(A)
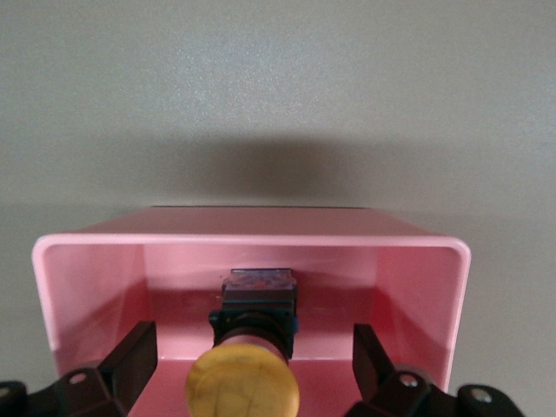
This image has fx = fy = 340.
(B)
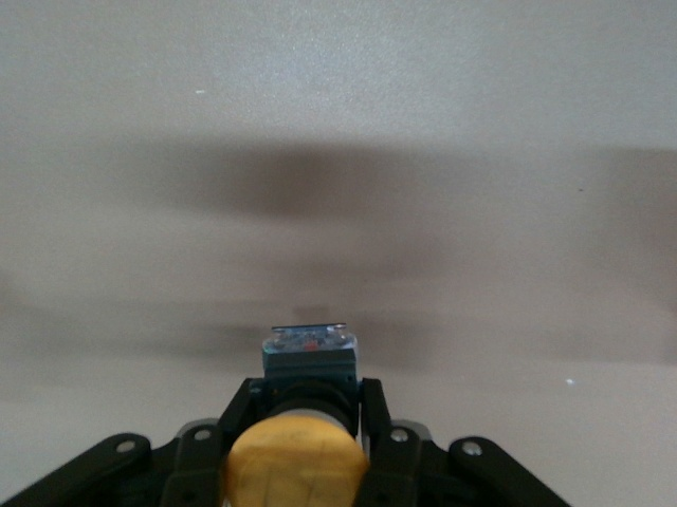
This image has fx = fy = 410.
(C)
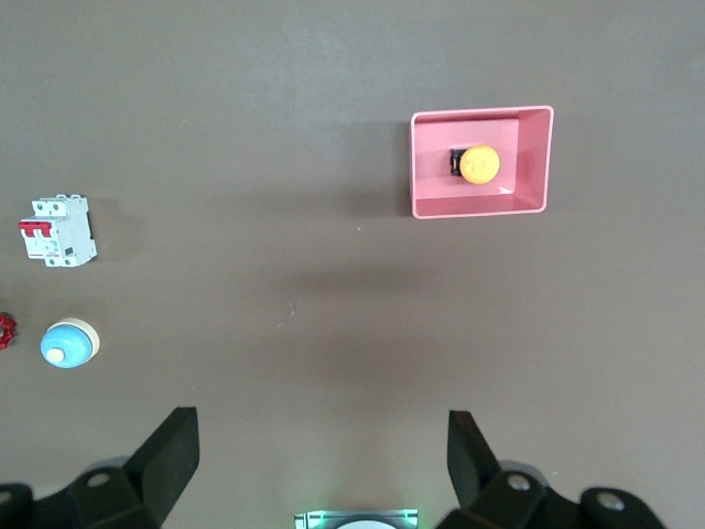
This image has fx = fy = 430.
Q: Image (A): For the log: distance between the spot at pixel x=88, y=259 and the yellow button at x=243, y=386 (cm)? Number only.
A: 7.7
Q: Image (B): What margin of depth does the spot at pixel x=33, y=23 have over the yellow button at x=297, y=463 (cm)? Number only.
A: 5.9
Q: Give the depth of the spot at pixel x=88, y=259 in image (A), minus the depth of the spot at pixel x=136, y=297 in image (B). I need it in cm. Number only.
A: -6.6
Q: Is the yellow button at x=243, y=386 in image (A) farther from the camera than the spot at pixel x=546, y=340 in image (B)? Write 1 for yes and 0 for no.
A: 0
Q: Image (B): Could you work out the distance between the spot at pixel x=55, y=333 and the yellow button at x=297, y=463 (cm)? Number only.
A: 16.4
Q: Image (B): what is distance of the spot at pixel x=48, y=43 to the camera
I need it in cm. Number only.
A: 16.2
